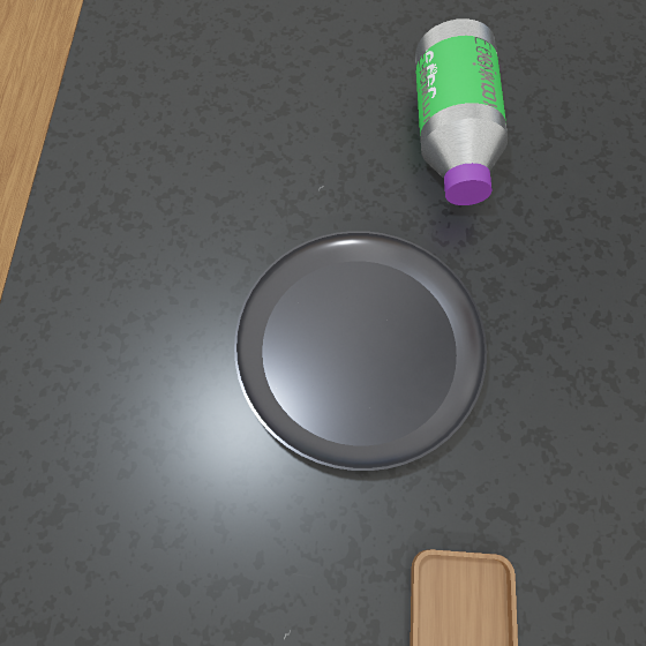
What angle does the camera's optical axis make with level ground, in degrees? 69
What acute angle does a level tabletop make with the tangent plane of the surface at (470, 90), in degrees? 1
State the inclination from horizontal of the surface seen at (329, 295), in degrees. 0
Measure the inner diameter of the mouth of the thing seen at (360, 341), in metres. 0.154
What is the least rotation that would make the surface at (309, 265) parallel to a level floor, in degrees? 25
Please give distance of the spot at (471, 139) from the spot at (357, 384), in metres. 0.173
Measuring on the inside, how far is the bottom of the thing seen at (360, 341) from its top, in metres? 0.012
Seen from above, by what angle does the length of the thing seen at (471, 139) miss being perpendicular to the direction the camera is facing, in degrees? 90
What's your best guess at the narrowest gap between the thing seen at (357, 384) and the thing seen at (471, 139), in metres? 0.038
